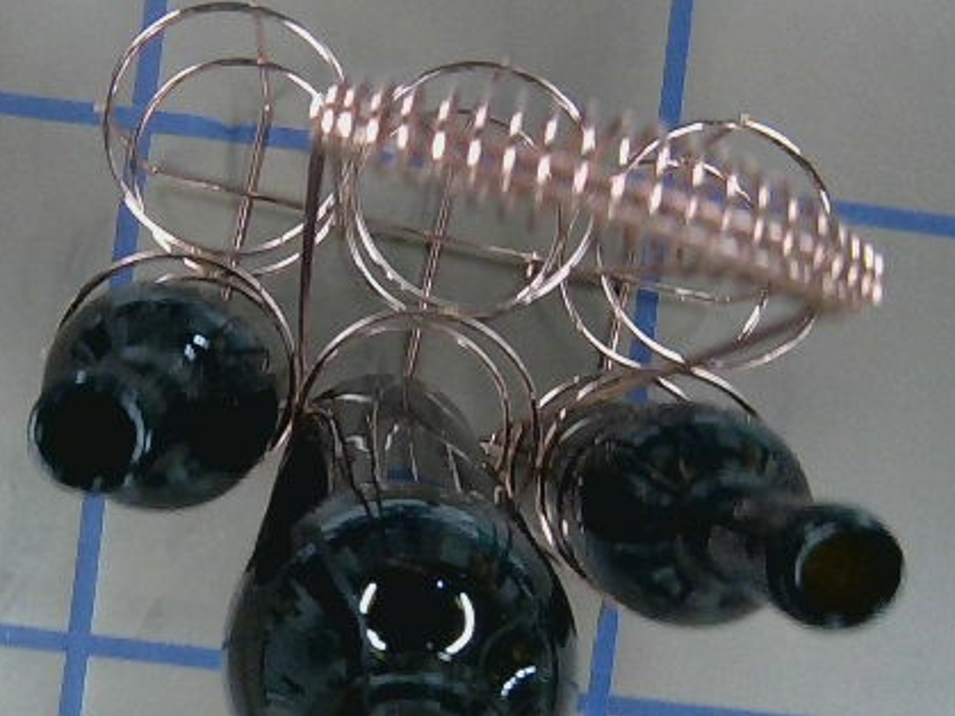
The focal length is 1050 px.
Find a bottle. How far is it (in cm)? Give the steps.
Position in the image: (691, 521)
Endpoints: (722, 620), (729, 410)
Span in the image = √((729 - 722)² + (620 - 410)²) = 210 px
Physical span ≈ 6.3 cm
Depth = focal length × physical span / span in the image = 1050 × 6.3 / 210 = 31.5 cm
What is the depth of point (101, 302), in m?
0.32
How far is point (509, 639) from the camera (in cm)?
18.9
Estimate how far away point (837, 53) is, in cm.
47.6
